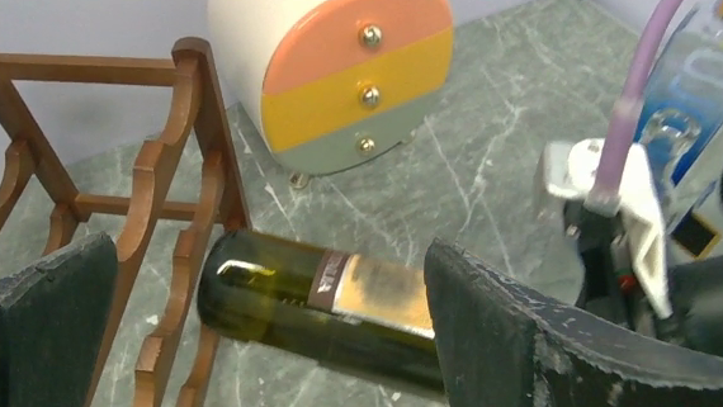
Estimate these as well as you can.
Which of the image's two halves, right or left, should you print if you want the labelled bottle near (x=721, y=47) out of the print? left
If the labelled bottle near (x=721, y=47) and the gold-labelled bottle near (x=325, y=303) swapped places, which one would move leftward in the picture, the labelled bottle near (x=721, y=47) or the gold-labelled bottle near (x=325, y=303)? the labelled bottle
